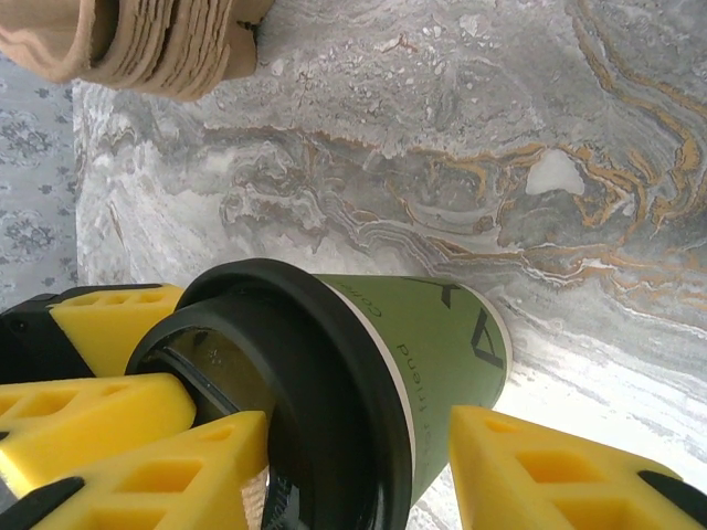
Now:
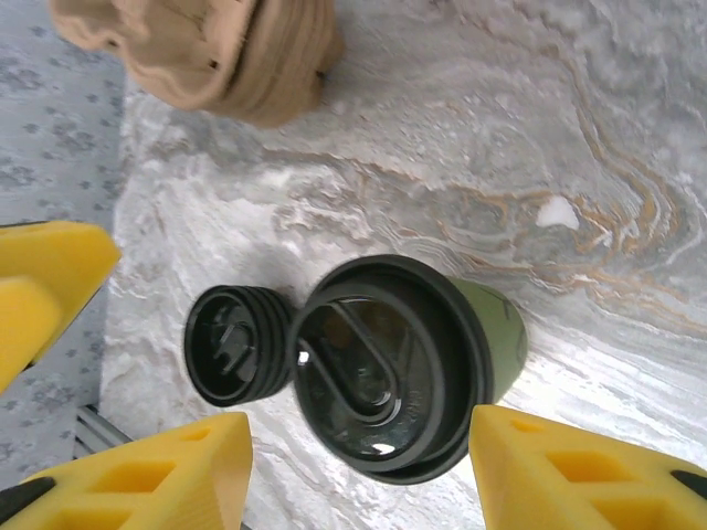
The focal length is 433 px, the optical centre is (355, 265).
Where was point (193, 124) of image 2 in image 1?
[135, 108]
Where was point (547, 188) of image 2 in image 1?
[537, 139]
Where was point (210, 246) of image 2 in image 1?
[163, 248]
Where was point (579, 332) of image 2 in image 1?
[594, 341]
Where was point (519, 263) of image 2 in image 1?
[506, 247]
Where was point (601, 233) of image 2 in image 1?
[618, 197]
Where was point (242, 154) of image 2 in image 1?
[184, 137]
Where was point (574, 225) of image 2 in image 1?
[579, 189]
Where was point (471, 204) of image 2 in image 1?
[439, 172]
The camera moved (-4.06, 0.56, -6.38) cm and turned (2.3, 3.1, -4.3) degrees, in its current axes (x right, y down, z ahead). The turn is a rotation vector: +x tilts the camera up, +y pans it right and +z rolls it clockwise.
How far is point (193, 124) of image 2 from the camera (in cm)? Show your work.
In image 1: (135, 108)
Lens distortion: small
Without the rotation = (135, 108) rotated by (-2.3, -3.1, 4.3) degrees = (120, 106)
Shift in x = 120 - 193 = -73 px
Pixels from centre = 120 - 355 = -235 px
Depth = (focal length * move right - pixels from centre * move ahead) / shift = (433 * (-4.06) - (-235) * (-6.38)) / (-73) = (-1757.98 - 1499.3) / (-73) = -3257.28 / (-73) = 44.6 cm
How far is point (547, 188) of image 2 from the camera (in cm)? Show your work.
In image 1: (537, 139)
Lens distortion: small
Without the rotation = (537, 139) rotated by (-2.3, -3.1, 4.3) degrees = (516, 173)
Shift in x = 516 - 547 = -31 px
Pixels from centre = 516 - 355 = 161 px
Depth = (focal length * move right - pixels from centre * move ahead) / shift = (433 * (-4.06) - 161 * (-6.38)) / (-31) = (-1757.98 - (-1027.18)) / (-31) = -730.8 / (-31) = 23.6 cm
